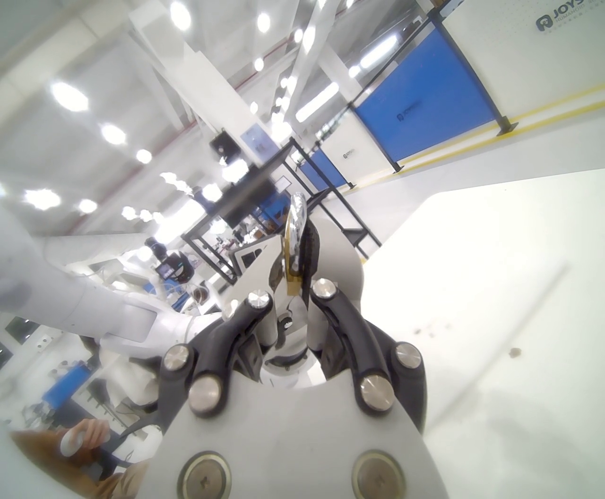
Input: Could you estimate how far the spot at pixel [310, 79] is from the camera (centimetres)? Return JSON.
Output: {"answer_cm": 549.5}
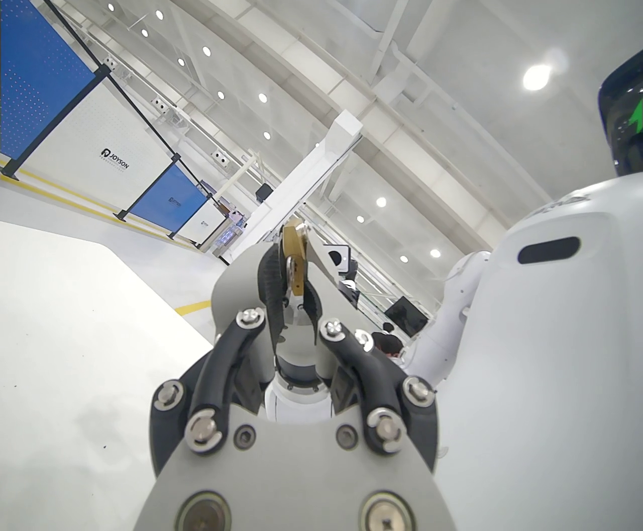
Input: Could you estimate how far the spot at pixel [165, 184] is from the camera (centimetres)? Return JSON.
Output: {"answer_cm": 324.7}
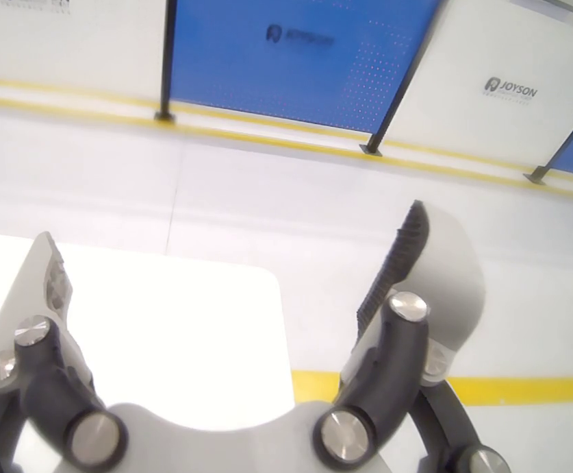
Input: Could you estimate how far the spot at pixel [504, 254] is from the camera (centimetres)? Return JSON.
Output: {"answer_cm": 183.5}
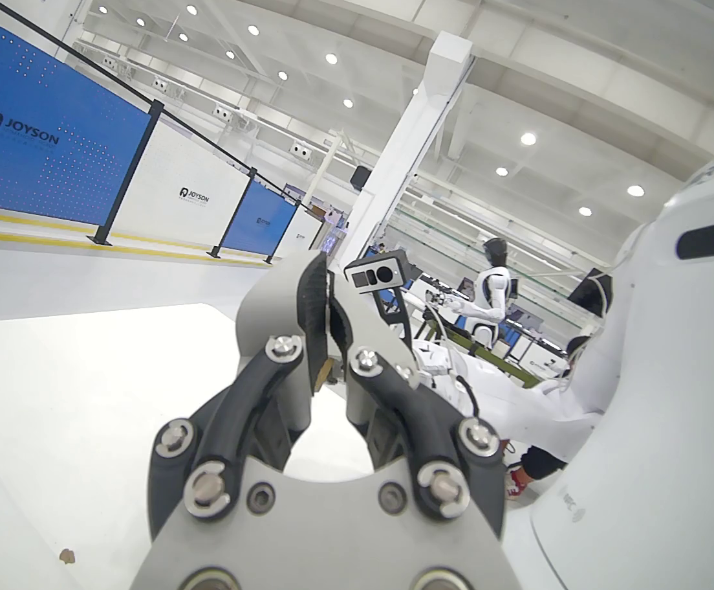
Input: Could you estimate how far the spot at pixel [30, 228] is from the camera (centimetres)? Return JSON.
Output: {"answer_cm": 168.0}
